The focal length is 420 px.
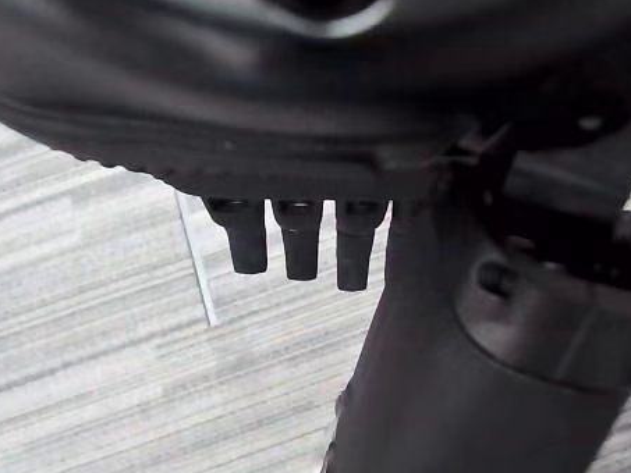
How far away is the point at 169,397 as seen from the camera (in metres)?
0.643

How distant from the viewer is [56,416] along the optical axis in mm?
658

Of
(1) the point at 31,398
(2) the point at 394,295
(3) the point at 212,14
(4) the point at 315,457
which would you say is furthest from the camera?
(1) the point at 31,398

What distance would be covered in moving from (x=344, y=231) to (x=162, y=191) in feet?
2.245

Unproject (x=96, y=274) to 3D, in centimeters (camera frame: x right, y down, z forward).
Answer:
(-36.4, 6.6, 72.5)

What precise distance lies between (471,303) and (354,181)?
2.7cm

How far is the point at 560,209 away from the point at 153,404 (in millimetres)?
700

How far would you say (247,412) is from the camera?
2.032 feet

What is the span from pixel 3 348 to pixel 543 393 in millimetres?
860

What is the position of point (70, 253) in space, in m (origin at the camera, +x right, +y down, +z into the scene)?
(-0.414, 0.032, 0.744)

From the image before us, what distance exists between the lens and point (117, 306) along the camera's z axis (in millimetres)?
702

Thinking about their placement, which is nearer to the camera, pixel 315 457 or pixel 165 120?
pixel 165 120

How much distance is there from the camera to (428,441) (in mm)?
73

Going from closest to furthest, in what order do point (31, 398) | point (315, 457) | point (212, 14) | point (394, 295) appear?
point (212, 14) < point (394, 295) < point (315, 457) < point (31, 398)

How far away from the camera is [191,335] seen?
0.668 metres

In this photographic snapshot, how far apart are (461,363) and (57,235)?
2.738ft

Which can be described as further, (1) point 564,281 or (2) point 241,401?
(2) point 241,401

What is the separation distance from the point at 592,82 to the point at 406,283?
0.043 m

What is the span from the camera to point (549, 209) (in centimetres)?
6.2

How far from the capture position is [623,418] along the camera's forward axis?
0.504 m

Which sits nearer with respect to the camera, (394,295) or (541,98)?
(541,98)

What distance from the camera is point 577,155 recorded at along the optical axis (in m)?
0.058

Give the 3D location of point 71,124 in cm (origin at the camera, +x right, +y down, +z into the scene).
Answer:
(-3.4, -1.5, 6.3)
